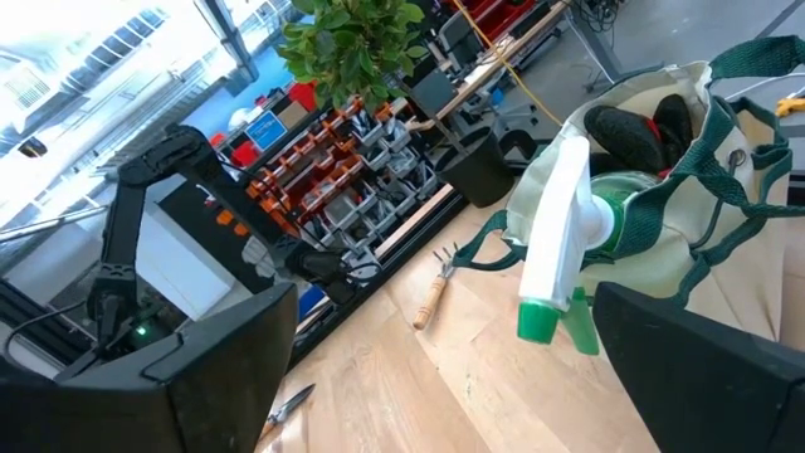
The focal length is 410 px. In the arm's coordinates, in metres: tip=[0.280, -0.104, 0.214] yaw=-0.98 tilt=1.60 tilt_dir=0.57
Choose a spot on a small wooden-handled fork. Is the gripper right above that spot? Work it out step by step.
Small wooden-handled fork: pixel (429, 307)
Where the gripper would land: below the image
Offset right in the image ≈ -0.125 m
Offset up in the image ≈ 0.387 m
Image right, in the arm's axes = (cos(yaw), sin(yaw)) = (cos(-0.98), sin(-0.98)) = (0.557, -0.830)
Image up, in the arm's axes = (-sin(yaw), cos(yaw)) = (0.830, 0.557)
Move = offset right × image right + offset up × image up = -0.125 × (0.557, -0.830) + 0.387 × (0.830, 0.557) = (0.252, 0.319) m
New position = tip + move = (0.280, -0.104) + (0.252, 0.319) = (0.532, 0.215) m
Distance to move = √(0.252² + 0.319²) = 0.407 m
Lined up (within 0.02 m)? 0.407 ≥ 0.02, so no
